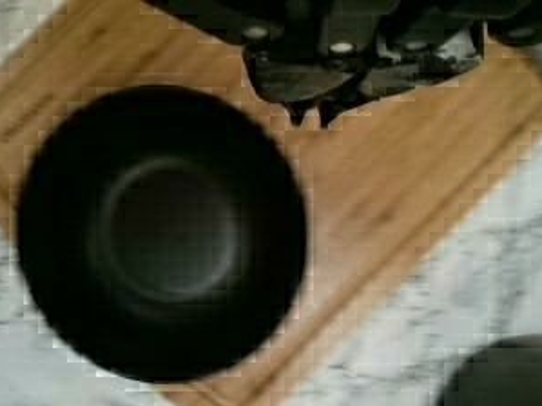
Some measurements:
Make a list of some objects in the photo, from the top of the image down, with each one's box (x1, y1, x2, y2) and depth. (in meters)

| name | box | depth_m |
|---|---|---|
| black bowl | [18, 85, 306, 382] | 0.380 |
| dark gray round object | [98, 158, 243, 303] | 0.380 |

